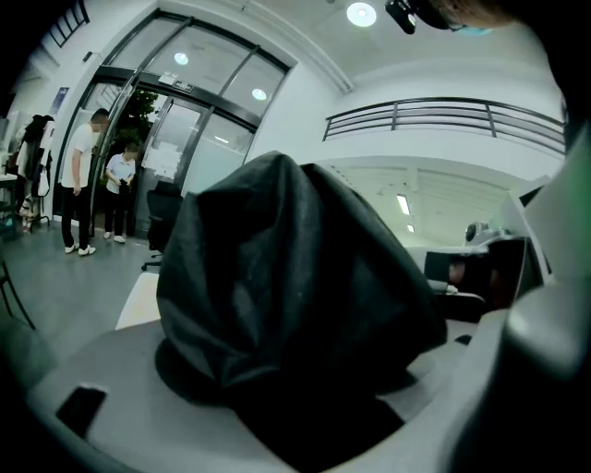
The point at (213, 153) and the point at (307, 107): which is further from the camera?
The more distant is the point at (307, 107).

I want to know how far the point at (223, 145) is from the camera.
The depth is 208 cm.

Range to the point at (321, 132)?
275 cm or so.

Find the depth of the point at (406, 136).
Maybe 131 cm.

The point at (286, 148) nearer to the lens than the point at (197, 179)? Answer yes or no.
no

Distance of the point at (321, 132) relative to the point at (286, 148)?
106 cm or so.

